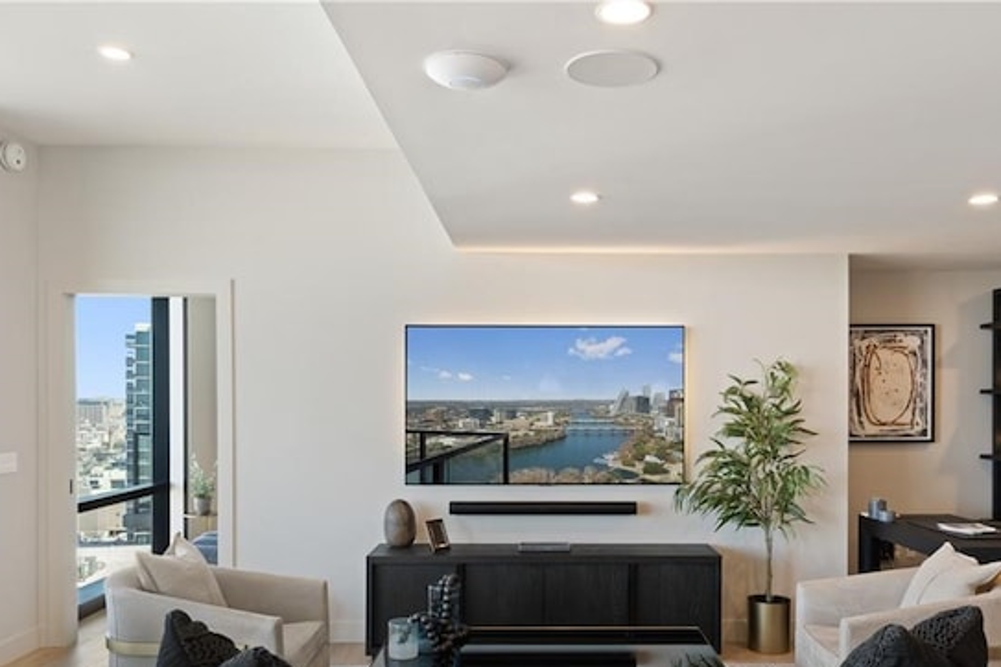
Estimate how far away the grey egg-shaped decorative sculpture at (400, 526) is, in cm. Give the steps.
Opposite edges: (400, 498), (400, 548)
True size ≈ 30.3 cm
Size in the image = 548 − 498 = 50 px
Focal length ≈ 820 px
Depth = focal length × true size ÷ size in the image = 820 × 30.3 ÷ 50 = 496.9 cm
